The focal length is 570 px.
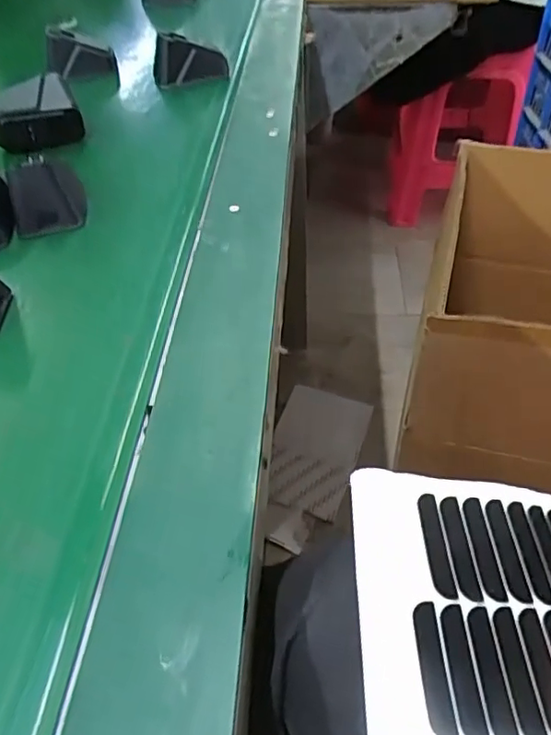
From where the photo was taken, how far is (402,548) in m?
0.197

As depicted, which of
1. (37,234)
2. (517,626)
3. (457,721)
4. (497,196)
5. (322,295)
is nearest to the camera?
(457,721)

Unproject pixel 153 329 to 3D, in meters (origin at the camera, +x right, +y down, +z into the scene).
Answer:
(-0.065, -0.020, 0.303)

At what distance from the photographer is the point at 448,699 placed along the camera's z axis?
0.549ft

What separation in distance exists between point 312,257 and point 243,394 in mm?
1312

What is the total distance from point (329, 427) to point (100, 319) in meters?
0.868

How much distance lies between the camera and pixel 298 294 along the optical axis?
45.16 inches

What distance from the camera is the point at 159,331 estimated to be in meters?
0.298

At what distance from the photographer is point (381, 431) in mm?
1260

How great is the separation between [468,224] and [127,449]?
70.3cm

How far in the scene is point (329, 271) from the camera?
153.5cm

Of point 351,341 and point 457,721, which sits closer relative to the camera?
point 457,721

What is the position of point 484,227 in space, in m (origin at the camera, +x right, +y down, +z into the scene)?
(0.298, -0.201, 0.817)

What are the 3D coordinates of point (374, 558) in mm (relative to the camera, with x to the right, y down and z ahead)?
(34, 65, 194)

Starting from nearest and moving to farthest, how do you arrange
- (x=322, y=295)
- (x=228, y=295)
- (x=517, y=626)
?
1. (x=517, y=626)
2. (x=228, y=295)
3. (x=322, y=295)

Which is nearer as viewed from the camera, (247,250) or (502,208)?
(247,250)

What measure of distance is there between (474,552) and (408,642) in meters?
0.044

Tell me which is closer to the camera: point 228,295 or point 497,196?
point 228,295

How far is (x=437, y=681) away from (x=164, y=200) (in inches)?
12.86

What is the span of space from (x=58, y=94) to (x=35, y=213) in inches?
5.86

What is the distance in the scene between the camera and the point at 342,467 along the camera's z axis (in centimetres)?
113.4

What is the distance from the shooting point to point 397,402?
49.14 inches

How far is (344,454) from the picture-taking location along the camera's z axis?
1.136 m
